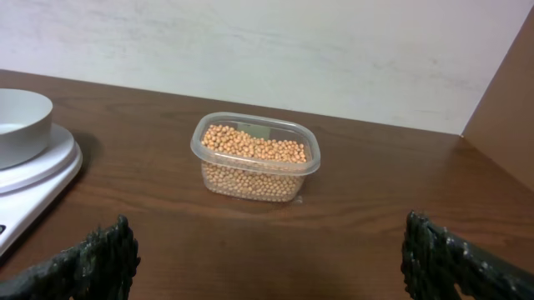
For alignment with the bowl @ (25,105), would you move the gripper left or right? Pretty sure it's left.
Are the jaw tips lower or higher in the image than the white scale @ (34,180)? In the image, the jaw tips appear lower than the white scale @ (34,180).
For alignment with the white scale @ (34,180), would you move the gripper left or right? Pretty sure it's left.
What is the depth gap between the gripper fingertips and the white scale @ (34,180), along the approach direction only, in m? About 0.163 m along the axis.
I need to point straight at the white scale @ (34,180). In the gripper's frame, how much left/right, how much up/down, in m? The gripper should go 0.237 m to the left and 0.073 m down.
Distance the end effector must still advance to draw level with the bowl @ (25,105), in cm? 23.7 cm in the pointing direction.
